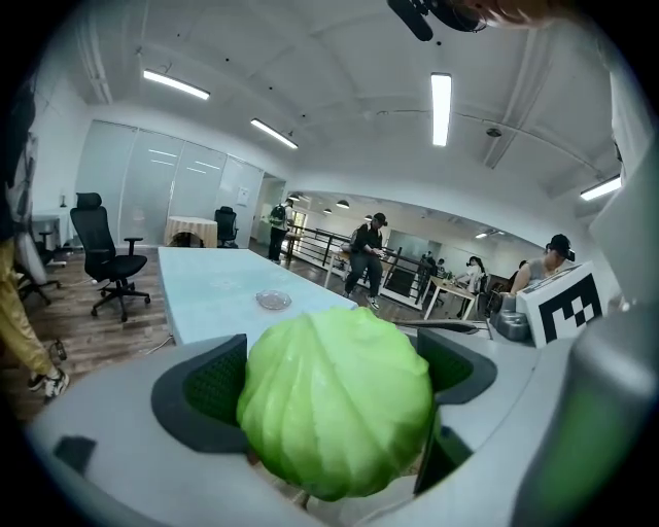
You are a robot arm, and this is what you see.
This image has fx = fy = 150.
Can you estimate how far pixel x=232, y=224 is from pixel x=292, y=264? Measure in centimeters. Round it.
Approx. 179cm.
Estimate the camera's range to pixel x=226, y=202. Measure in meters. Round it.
Approx. 3.18m.
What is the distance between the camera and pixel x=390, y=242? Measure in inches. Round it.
Approx. 186in.
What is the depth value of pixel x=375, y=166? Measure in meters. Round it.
Approx. 3.29m.
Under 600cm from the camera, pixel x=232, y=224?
Yes.
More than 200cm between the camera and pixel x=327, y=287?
Yes.
